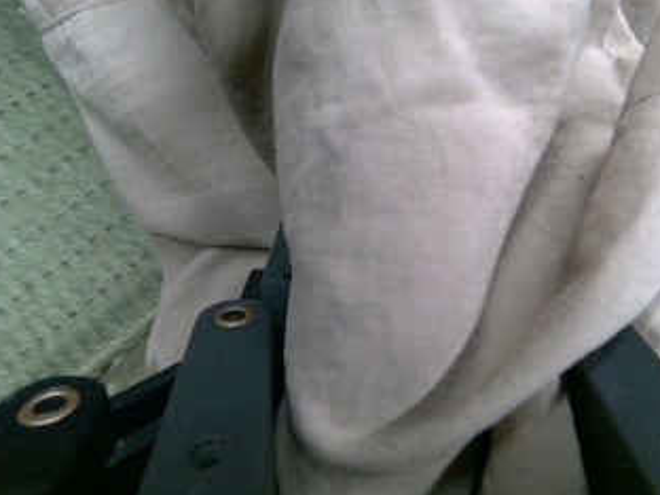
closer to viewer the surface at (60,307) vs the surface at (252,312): surface at (252,312)
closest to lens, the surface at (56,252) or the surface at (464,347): surface at (464,347)
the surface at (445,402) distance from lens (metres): 0.07
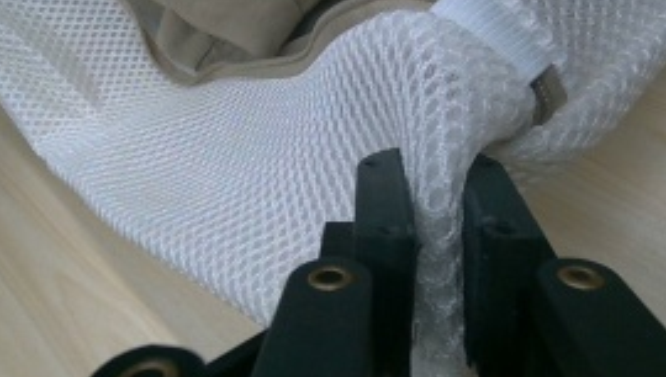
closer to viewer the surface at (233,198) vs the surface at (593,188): surface at (233,198)
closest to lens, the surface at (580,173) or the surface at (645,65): surface at (645,65)
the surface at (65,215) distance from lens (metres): 0.29
